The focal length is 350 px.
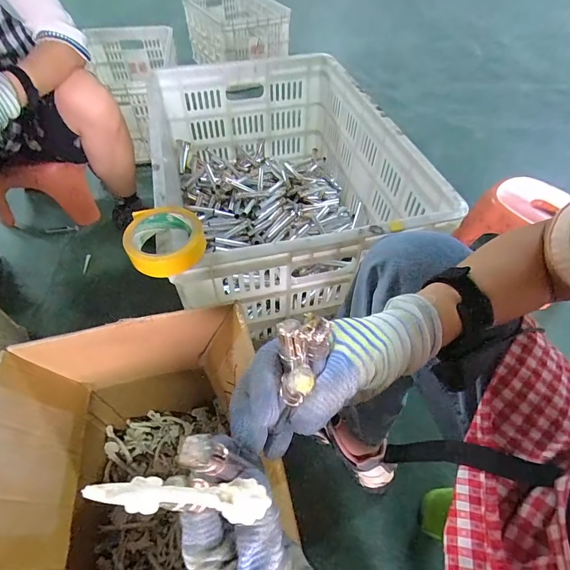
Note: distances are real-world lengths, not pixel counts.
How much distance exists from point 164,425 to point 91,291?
18.97 inches

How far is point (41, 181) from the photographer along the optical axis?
0.967m

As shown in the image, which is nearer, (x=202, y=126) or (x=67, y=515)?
(x=67, y=515)

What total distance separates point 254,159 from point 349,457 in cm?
81.5

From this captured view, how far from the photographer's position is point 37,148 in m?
0.844

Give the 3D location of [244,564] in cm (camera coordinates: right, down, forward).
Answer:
(-2.2, 15.0, 19.0)

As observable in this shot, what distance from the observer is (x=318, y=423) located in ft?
0.742

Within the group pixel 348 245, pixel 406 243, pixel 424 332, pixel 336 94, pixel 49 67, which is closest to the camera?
pixel 424 332

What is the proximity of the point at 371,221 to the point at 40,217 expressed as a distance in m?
0.941

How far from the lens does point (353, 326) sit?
0.861ft

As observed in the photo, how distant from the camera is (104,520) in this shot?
549 millimetres

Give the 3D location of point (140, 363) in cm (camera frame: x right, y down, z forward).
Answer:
(-20.5, 11.0, 49.9)

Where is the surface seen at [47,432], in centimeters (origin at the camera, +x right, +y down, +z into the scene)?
(-28.8, 17.8, 42.8)

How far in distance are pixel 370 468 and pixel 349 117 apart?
0.755 m

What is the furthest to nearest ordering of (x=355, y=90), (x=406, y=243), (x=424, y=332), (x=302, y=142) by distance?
(x=302, y=142)
(x=355, y=90)
(x=406, y=243)
(x=424, y=332)

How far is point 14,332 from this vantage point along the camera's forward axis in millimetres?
779

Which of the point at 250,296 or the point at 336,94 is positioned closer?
the point at 250,296

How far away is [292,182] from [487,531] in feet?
2.724

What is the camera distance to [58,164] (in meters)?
0.963

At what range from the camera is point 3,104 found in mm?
576

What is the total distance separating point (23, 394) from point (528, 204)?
3.541 feet

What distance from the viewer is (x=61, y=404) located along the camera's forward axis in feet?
1.511

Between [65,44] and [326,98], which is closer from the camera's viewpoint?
[65,44]
